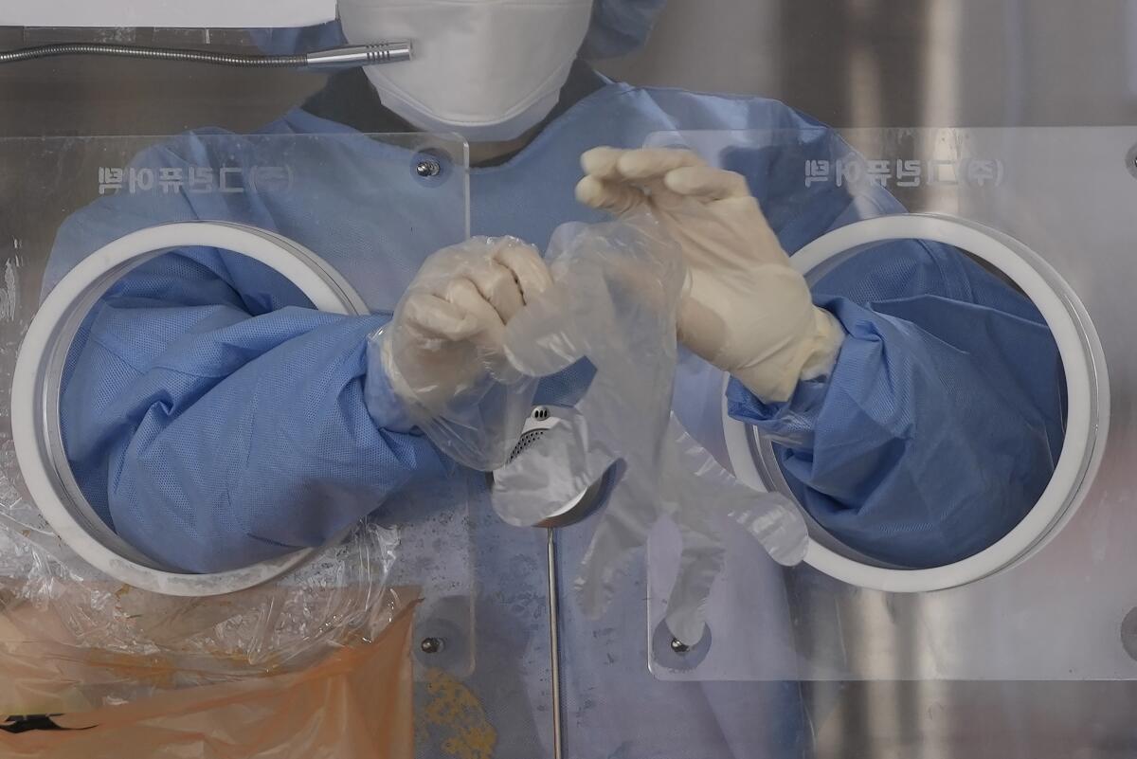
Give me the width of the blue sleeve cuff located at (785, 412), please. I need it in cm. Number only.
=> 7.7
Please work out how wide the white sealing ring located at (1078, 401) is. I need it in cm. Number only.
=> 23.7
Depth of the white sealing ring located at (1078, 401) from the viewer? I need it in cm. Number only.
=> 102.2
